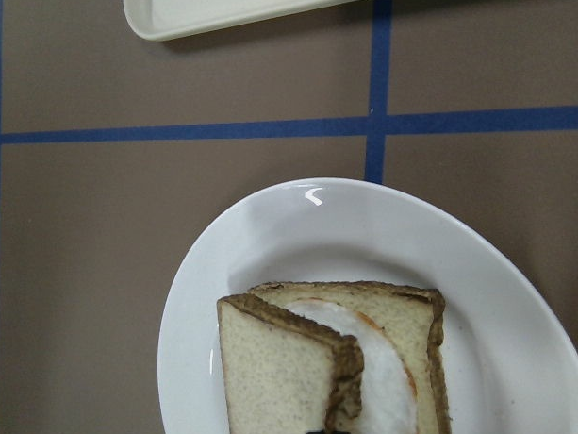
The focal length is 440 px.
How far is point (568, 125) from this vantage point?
182mm

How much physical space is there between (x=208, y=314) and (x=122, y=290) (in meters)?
0.114

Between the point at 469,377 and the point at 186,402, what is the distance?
0.163 meters

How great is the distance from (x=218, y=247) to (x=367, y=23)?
145 millimetres

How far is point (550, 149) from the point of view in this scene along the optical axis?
0.185 metres

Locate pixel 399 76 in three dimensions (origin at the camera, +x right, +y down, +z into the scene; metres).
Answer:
(0.056, -0.071, 0.221)

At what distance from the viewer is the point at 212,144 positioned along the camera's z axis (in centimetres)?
28.8

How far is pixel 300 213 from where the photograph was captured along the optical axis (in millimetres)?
218

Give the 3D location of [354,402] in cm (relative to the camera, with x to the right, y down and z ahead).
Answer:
(2.4, 6.8, 15.9)

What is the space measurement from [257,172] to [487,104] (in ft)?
0.433

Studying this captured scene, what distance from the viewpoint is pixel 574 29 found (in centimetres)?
18.1

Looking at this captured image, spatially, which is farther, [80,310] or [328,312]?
[80,310]

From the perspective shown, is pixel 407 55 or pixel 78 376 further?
pixel 78 376

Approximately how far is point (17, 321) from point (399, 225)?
0.401 meters

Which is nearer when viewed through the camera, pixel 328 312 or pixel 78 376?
pixel 328 312

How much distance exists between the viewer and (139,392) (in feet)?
1.075

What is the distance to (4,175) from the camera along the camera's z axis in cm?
43.5

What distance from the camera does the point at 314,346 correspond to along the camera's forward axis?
0.150m

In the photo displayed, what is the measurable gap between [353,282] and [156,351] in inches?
6.91

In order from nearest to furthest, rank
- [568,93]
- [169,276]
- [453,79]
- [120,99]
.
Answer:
[568,93] → [453,79] → [169,276] → [120,99]

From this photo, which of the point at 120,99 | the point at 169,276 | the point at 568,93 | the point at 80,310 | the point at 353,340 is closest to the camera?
the point at 353,340

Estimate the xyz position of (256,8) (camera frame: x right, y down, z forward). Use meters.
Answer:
(-0.019, -0.124, 0.261)

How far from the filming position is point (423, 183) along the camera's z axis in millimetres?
214
